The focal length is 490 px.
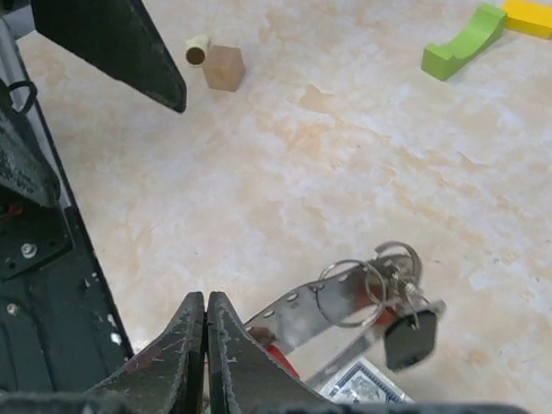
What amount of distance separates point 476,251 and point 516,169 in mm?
81

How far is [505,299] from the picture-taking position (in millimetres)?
348

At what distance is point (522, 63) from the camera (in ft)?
1.501

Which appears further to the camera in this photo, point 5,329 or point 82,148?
point 82,148

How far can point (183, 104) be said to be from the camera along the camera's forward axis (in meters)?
0.171

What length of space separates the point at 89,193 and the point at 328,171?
0.221m

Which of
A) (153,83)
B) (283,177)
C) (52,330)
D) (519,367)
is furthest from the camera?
(283,177)

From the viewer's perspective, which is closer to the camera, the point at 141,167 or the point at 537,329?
the point at 537,329

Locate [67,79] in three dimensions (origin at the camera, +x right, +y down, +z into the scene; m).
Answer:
(-0.238, -0.145, 0.541)

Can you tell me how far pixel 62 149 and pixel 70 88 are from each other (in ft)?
0.289

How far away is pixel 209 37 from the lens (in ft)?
1.757

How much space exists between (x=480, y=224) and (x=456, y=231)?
18mm

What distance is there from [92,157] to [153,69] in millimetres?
337

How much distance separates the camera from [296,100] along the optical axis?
1.551 feet

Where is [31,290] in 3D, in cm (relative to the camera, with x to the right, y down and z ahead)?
(-21.0, 7.1, 39.6)

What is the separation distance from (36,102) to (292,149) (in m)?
0.302

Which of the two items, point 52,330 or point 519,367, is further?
point 52,330

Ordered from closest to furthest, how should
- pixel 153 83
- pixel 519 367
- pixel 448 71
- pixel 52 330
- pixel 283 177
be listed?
1. pixel 153 83
2. pixel 519 367
3. pixel 52 330
4. pixel 283 177
5. pixel 448 71

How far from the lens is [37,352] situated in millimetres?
362

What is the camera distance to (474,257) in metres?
0.367

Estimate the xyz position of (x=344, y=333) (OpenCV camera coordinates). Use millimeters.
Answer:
(48, 89, 349)

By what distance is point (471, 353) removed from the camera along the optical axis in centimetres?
33.2

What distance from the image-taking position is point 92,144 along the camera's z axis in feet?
1.583
